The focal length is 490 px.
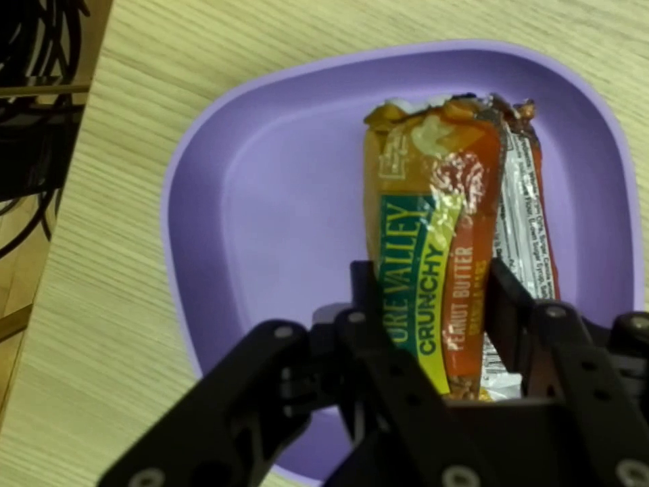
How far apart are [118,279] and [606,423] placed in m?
0.23

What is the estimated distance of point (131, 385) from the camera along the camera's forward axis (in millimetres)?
265

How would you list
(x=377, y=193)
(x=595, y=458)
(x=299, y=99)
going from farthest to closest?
(x=299, y=99), (x=377, y=193), (x=595, y=458)

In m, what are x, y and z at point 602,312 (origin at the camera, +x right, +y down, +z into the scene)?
(0.116, 0.028, 0.202)

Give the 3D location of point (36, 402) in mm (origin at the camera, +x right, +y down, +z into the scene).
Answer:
(-158, 87, 277)

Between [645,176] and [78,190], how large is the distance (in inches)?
9.99

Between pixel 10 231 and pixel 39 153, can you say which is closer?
pixel 39 153

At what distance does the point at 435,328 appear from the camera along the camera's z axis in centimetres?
15.4

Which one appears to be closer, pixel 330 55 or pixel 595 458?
pixel 595 458

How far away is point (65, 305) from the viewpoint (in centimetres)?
25.8

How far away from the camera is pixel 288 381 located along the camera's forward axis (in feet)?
0.38

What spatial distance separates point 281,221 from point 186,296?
0.174ft

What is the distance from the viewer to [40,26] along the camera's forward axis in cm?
36.0

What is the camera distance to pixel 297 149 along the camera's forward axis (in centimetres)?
21.8

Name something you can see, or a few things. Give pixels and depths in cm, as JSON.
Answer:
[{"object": "purple plate", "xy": [285, 202], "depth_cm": 22.5}]

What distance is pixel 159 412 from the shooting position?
0.27m

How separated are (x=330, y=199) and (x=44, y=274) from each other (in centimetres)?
15.3

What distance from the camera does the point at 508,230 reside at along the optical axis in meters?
0.18
